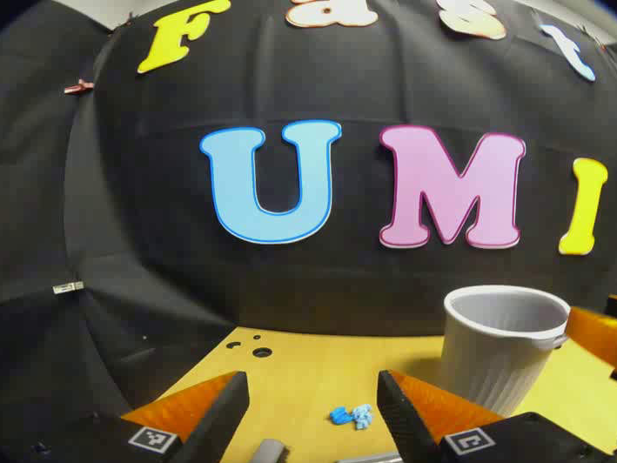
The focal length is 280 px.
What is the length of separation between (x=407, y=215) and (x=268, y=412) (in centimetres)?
57.6

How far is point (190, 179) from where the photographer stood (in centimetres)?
68.6

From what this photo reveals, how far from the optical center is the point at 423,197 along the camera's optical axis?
0.607 metres

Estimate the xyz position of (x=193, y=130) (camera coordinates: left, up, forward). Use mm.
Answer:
(303, 305, 650)

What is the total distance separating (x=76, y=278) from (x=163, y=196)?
0.398 m

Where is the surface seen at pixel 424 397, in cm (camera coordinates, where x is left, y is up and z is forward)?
(-5.8, -9.3, 10.7)

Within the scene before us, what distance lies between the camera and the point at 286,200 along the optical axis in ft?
2.160

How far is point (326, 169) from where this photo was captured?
62.4cm

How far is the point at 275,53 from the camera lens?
0.567 meters

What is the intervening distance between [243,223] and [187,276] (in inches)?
10.84

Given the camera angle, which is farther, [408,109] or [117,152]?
[117,152]

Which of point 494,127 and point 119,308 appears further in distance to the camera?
point 119,308

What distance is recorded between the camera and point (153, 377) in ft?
2.217

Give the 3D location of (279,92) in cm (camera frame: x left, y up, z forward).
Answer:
(7.0, 38.1, 59.3)

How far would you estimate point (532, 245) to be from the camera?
1.762ft

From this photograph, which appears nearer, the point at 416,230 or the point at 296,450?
the point at 296,450

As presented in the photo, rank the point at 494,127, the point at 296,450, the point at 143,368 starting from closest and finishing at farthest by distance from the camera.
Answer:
the point at 296,450, the point at 494,127, the point at 143,368

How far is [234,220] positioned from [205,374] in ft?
1.483

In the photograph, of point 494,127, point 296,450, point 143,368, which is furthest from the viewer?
point 143,368

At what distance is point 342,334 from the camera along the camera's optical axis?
0.748m

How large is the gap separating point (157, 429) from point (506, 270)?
753mm

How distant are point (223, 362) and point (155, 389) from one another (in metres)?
0.326

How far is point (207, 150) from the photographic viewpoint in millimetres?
656
